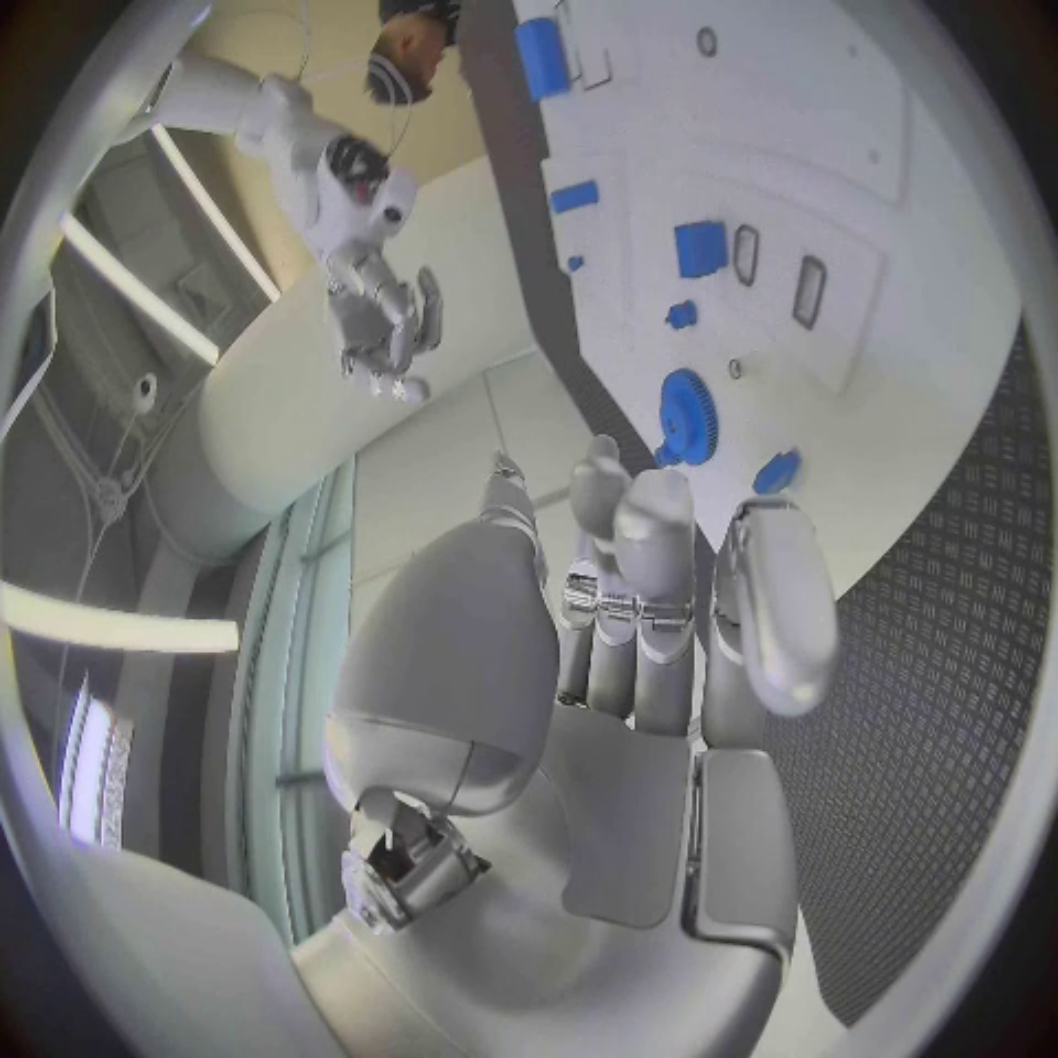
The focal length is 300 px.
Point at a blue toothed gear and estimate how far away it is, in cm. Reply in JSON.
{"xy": [688, 413], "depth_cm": 19.8}
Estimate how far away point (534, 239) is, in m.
0.41
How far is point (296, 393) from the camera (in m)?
1.18
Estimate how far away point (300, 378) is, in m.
1.15
